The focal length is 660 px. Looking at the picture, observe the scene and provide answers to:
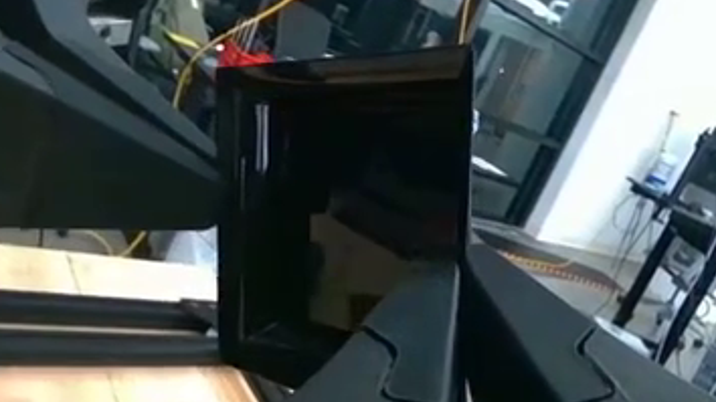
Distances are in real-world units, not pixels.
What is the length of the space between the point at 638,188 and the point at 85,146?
3797mm

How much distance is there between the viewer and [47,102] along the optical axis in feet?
0.407

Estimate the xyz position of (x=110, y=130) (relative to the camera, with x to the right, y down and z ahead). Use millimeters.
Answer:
(-47, -14, 127)

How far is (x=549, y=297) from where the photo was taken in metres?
0.081

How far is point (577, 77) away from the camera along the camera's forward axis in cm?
504.5

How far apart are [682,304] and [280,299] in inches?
144.19

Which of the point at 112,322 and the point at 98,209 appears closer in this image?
the point at 98,209

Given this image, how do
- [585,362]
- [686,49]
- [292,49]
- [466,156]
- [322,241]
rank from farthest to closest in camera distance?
[686,49], [292,49], [322,241], [466,156], [585,362]

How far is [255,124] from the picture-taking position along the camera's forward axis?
0.135 m

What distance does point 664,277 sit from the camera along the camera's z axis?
3903mm

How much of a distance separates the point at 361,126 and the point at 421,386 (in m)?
0.071

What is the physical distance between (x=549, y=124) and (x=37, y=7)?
5.258 metres

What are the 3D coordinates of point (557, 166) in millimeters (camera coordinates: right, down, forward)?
(1605, -279, 5162)

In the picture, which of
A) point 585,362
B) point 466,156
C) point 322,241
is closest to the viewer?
point 585,362

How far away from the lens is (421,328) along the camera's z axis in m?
0.074

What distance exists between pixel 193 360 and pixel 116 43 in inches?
17.21

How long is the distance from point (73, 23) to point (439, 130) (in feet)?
0.303

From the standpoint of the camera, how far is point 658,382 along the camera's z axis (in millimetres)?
61

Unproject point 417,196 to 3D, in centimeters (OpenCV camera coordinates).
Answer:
(1.1, -0.1, 12.1)

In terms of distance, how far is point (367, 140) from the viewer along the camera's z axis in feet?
0.411

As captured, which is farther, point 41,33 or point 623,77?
point 623,77

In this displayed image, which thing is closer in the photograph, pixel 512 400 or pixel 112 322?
pixel 512 400

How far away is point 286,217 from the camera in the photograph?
0.454 ft
